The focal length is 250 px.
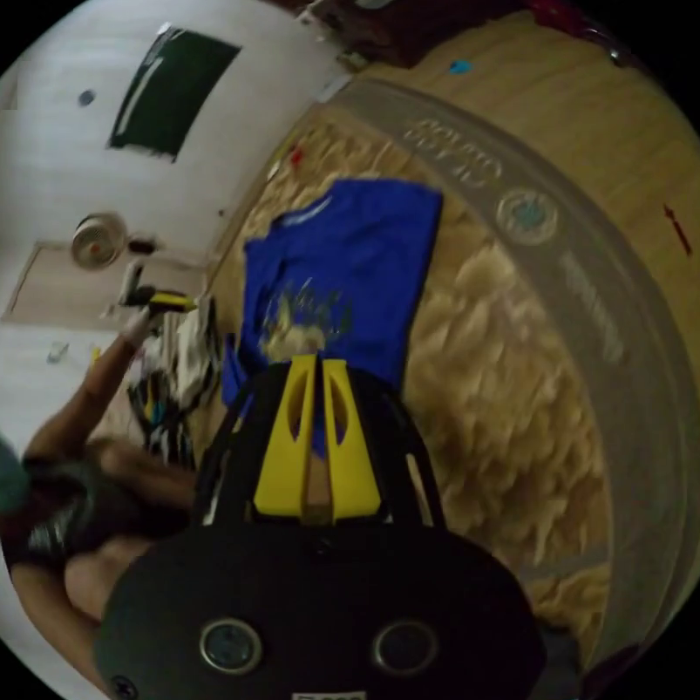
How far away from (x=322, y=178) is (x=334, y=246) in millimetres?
224

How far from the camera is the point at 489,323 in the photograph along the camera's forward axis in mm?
275

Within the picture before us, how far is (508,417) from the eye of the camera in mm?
246

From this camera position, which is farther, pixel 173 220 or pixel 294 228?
pixel 173 220

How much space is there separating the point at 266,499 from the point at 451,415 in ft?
0.940

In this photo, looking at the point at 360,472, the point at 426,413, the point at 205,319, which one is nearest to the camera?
the point at 360,472

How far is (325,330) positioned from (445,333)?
218 millimetres

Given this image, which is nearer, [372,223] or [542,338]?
[542,338]

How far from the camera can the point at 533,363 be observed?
0.767 ft

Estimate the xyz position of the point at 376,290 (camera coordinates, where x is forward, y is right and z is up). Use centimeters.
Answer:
(38.5, 4.2, 9.4)

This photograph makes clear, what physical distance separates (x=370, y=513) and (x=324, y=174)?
64.8 cm

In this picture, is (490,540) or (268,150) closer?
(490,540)

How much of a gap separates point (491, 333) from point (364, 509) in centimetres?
27.8

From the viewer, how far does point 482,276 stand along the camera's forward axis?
28.4 centimetres

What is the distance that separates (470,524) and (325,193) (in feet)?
2.104

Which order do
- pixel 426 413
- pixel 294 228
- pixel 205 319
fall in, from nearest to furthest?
pixel 426 413, pixel 294 228, pixel 205 319

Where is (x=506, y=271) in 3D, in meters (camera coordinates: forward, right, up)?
(0.265, 0.193, 0.098)

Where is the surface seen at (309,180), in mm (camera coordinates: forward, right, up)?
(545, -93, 438)

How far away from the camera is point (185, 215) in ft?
6.731

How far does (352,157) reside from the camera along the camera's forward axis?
45.5 centimetres

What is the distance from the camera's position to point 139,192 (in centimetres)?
151.6

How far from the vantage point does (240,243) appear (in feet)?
2.615

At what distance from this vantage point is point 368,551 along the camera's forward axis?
0.140 feet
